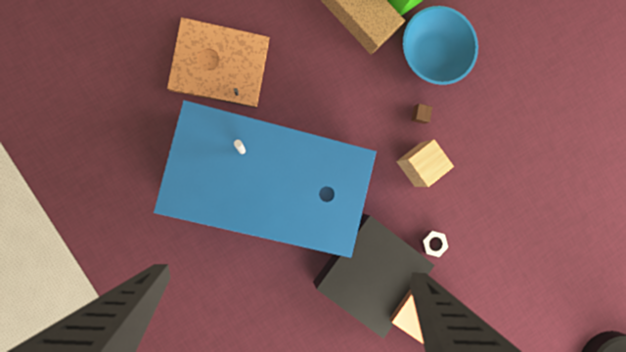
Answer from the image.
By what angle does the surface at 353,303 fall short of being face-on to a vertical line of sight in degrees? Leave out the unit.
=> 0
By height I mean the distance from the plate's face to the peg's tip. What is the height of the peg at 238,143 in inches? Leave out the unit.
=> 2.3
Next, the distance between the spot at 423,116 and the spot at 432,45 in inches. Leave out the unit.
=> 3.5
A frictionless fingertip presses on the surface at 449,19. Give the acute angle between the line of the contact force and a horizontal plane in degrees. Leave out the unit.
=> 31
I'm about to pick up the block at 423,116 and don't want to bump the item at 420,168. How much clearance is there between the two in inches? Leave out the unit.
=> 0.9
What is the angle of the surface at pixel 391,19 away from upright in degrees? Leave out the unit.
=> 90
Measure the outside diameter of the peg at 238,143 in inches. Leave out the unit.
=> 0.2
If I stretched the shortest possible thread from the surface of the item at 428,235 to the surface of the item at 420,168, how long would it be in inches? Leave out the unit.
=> 2.0
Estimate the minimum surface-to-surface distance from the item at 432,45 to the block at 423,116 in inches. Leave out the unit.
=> 1.0
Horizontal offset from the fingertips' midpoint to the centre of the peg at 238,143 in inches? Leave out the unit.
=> 2.6
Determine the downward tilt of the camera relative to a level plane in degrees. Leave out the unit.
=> 82
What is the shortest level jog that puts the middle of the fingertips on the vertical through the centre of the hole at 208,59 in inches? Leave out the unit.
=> 6.9
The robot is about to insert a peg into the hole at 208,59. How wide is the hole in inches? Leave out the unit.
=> 0.9
